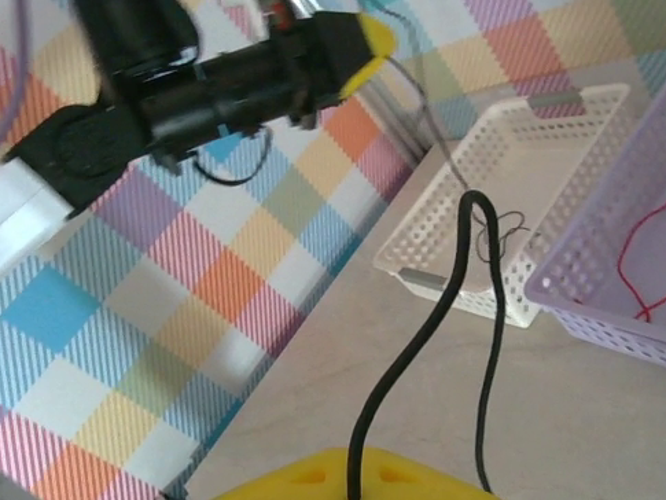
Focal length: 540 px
How far away does point column 658, row 228 sit from the point where this was shot? Measure in m. Answer: Maybe 0.524 m.
Could you estimate how far point column 81, row 357 is from the camera? Measure in m. Answer: That's 0.734 m.
Length of the straight line joining point column 518, row 357 and the white basket located at column 517, row 162? Measure in m. Answer: They're about 0.328 m apart.
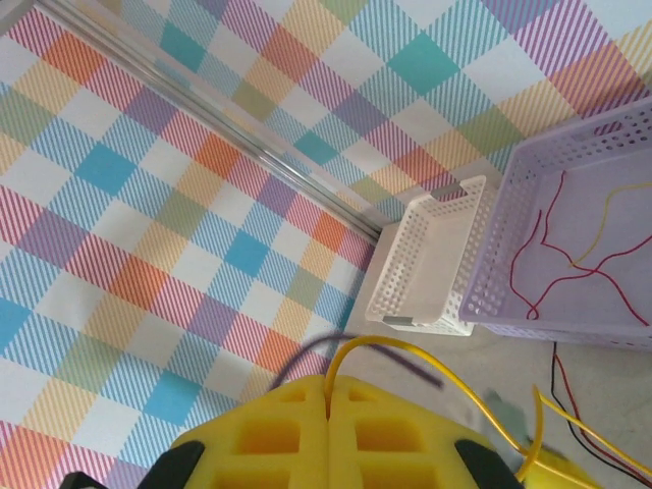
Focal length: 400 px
How far away does point column 130, row 40 sit from the point where this was shot? Measure in m. Answer: Maybe 0.854 m.
Could you estimate how far point column 61, row 164 is from the camera? Measure in m. Answer: That's 0.791 m.
Length of the straight line joining point column 30, row 474 and point column 61, row 164? Measure in m. Answer: They're about 0.564 m apart.
